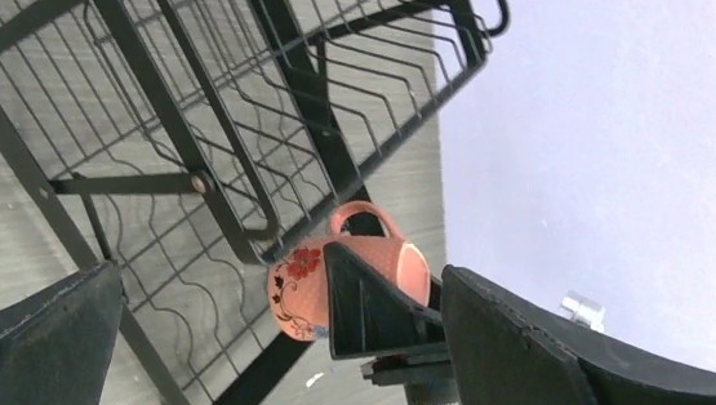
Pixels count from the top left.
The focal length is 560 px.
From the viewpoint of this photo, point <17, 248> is 0.397 m away.
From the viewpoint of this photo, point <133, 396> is 0.467 m away.
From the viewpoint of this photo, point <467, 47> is 0.426 m away.
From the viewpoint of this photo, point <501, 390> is 0.109 m away.
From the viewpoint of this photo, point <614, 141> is 0.717 m away.
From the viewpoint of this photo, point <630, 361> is 0.084 m away.
